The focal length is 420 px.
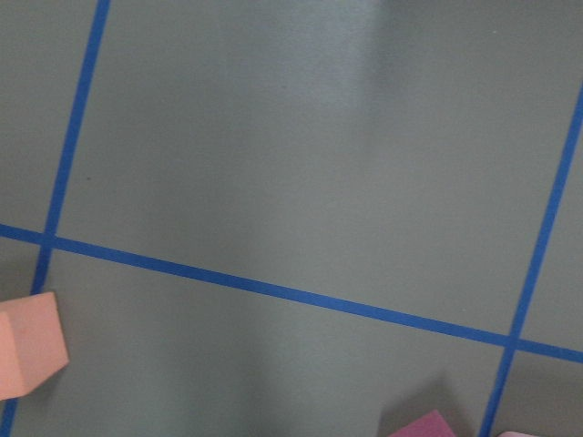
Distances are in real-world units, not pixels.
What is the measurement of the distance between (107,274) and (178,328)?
0.07 metres

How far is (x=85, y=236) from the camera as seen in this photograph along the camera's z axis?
34.3 cm

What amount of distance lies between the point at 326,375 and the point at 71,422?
0.718ft

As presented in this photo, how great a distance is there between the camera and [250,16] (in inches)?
13.19

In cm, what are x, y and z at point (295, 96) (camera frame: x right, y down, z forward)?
(0.3, -9.7, 34.0)

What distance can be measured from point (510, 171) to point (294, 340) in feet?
0.75

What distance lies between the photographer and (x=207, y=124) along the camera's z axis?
34.0 centimetres

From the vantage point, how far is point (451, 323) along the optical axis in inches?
14.09

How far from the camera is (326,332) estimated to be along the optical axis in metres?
0.35

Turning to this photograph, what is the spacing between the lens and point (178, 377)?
1.159 feet

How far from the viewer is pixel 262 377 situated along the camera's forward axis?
0.36 m

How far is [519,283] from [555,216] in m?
0.06

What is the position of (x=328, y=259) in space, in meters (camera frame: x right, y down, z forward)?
(0.031, 0.035, 0.351)

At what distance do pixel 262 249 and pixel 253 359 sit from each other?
93 mm

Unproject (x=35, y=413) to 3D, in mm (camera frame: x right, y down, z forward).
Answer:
(-215, 166, 351)

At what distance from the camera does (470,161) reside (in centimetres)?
34.8

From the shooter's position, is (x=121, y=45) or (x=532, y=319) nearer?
(x=121, y=45)

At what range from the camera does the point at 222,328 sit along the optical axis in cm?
35.2

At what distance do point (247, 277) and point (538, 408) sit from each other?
0.28m

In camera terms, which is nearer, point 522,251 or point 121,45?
point 121,45
